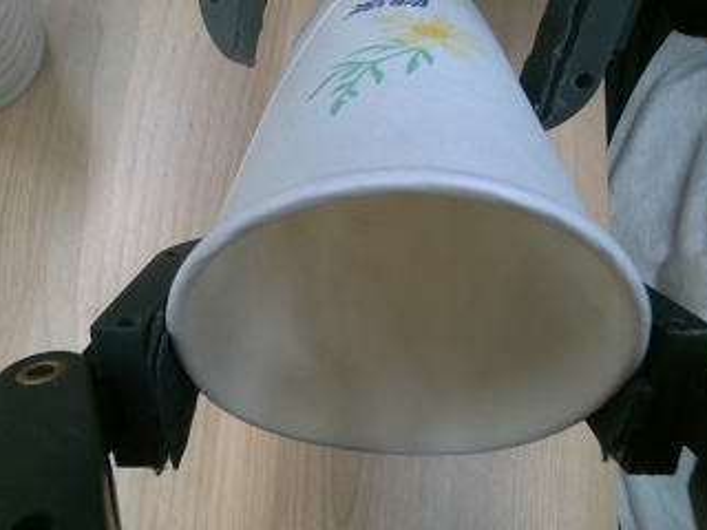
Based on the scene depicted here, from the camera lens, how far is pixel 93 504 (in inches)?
1.81

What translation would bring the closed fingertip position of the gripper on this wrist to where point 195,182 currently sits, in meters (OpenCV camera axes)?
(-0.072, -0.043, 0.091)

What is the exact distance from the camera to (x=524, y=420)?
0.291ft

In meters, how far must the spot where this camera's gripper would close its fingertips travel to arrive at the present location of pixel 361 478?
0.116

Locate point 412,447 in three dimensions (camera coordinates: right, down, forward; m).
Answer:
(0.011, 0.036, 0.094)

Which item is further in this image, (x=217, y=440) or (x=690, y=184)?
(x=690, y=184)

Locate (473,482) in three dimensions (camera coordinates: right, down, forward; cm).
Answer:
(5.1, 9.2, 20.6)

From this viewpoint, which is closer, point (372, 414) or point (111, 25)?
point (372, 414)

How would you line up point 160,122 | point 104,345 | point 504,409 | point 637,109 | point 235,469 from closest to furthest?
1. point 104,345
2. point 504,409
3. point 235,469
4. point 160,122
5. point 637,109

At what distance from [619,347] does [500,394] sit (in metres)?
0.023

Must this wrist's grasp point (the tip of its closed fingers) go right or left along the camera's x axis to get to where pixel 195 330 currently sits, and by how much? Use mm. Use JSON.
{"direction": "left", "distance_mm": 29}

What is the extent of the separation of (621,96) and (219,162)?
257 millimetres

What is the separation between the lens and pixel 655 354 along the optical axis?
2.94 inches

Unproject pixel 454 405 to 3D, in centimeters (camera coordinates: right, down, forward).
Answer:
(1.9, 2.7, 9.5)

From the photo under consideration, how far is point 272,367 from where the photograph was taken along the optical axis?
9.1cm

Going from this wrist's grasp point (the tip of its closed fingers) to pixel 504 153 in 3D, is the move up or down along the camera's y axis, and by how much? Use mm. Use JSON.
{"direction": "up", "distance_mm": 20}

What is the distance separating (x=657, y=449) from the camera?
79mm

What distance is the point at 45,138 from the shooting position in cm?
19.4

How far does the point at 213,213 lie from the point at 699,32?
0.333 metres

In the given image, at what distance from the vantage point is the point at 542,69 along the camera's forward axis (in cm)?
10.5

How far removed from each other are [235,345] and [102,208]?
5.57 inches

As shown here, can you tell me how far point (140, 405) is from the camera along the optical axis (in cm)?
7.0

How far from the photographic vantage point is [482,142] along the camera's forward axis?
0.060 meters

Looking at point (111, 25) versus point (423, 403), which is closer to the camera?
point (423, 403)

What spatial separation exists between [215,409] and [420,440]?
4.65 inches

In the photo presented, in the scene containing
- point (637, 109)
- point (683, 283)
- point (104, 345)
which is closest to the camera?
point (104, 345)

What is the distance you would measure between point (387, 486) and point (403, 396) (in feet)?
0.393
